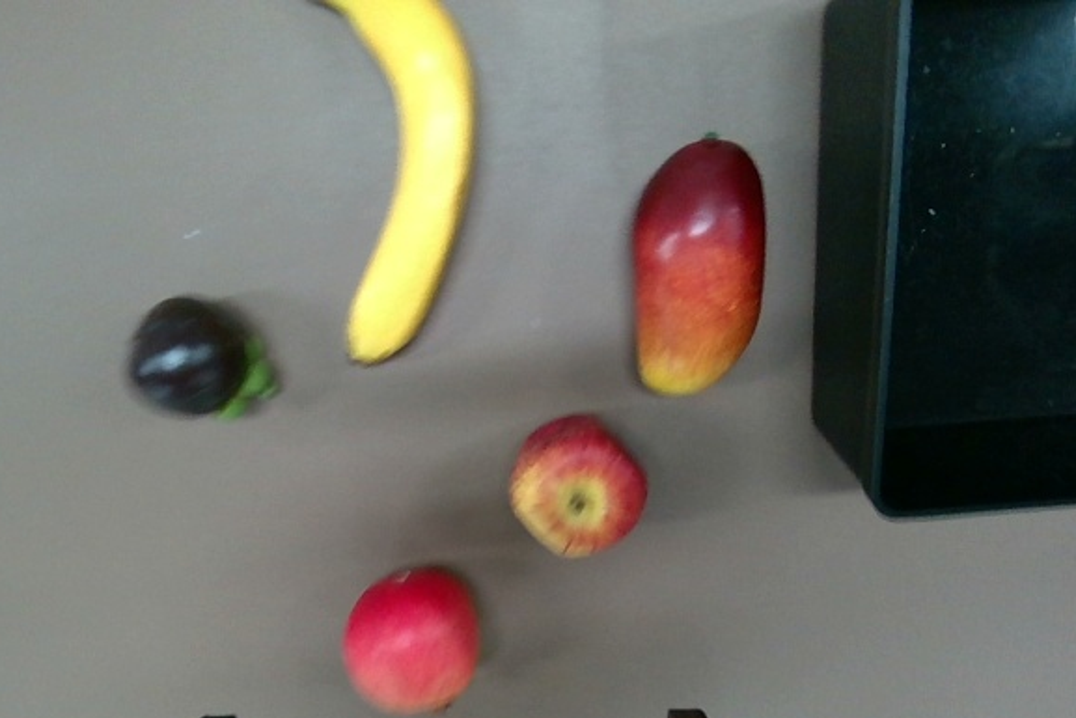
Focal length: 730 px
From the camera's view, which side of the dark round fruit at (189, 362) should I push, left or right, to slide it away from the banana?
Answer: right
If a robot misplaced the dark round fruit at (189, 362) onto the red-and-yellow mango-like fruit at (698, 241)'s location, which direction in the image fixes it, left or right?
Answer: left
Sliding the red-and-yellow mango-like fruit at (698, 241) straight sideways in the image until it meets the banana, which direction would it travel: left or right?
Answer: left
